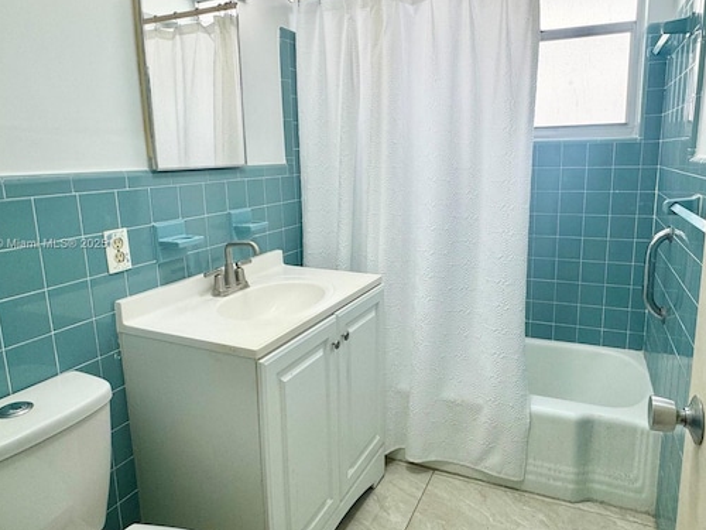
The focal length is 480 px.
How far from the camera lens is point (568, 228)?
2.49 m

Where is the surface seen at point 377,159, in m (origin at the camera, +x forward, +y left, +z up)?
(2.05, -0.11, 0.46)

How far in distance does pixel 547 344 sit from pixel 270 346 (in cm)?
183

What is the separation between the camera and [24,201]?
126cm

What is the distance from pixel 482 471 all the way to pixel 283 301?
3.78 ft

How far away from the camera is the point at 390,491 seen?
210 centimetres

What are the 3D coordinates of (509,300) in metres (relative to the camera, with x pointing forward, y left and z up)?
(1.94, -0.64, -0.14)

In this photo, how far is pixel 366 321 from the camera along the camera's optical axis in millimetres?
1868

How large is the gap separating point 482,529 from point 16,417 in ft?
5.24

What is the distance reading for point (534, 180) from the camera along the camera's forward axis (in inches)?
98.5

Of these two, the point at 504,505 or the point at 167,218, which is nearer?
the point at 167,218

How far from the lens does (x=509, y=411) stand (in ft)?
6.60

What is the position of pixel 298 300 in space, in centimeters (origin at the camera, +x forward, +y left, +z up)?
(192, 21, -14)

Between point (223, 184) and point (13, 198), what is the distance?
30.2 inches

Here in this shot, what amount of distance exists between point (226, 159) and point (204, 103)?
0.22m

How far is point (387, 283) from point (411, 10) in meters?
1.16

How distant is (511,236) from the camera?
6.19ft

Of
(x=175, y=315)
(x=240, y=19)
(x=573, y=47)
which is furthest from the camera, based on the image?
(x=573, y=47)

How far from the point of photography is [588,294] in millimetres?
2522

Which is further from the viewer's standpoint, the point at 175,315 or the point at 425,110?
the point at 425,110

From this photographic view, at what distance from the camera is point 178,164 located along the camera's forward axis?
168 centimetres

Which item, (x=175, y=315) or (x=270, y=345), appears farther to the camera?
(x=175, y=315)

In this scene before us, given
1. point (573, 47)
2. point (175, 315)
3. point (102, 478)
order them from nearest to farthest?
1. point (102, 478)
2. point (175, 315)
3. point (573, 47)
